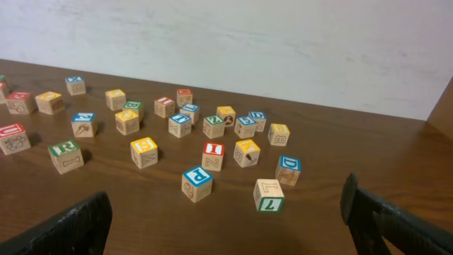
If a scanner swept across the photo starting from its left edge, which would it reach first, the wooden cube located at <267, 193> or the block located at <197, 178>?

the block

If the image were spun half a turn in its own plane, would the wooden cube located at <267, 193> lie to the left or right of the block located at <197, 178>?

left

